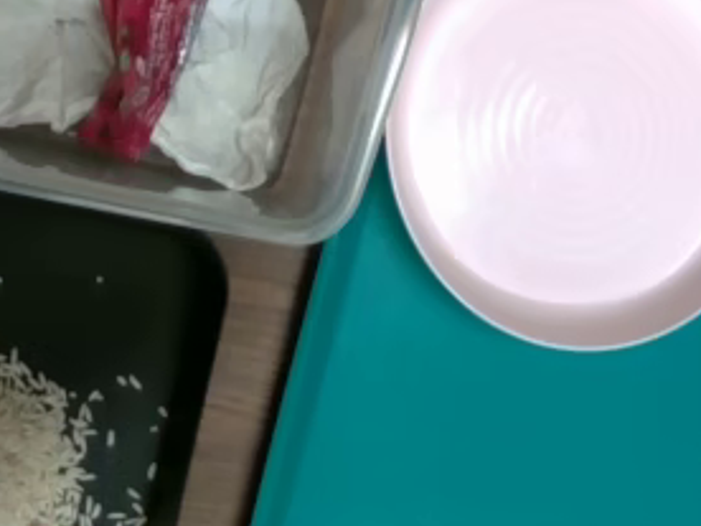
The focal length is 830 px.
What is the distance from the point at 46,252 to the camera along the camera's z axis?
0.322 metres

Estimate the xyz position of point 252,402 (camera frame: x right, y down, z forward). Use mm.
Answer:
(-40, 58, 348)

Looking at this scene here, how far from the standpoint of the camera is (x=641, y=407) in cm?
38.3

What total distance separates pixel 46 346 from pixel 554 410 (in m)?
0.219

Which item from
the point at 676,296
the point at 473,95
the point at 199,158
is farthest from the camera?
the point at 676,296

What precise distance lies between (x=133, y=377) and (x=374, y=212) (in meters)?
0.118

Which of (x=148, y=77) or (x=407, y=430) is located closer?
(x=148, y=77)

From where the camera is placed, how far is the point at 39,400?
0.327 meters

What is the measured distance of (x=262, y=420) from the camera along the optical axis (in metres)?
0.350

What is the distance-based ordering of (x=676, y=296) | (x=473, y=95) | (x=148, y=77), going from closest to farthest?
1. (x=148, y=77)
2. (x=473, y=95)
3. (x=676, y=296)

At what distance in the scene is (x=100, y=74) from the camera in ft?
0.973

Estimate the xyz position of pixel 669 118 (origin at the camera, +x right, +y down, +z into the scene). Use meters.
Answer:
(0.144, -0.065, 0.364)

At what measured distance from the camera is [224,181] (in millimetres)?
318

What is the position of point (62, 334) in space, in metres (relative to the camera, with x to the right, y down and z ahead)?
(-0.112, 0.028, 0.326)

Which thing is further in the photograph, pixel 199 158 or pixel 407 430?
pixel 407 430

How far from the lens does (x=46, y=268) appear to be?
323mm

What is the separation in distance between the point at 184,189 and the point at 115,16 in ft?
0.211

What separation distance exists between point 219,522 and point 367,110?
0.195m

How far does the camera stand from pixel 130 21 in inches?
11.00

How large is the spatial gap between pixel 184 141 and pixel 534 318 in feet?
0.540

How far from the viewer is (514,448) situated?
0.372 meters

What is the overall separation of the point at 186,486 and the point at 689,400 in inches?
9.19
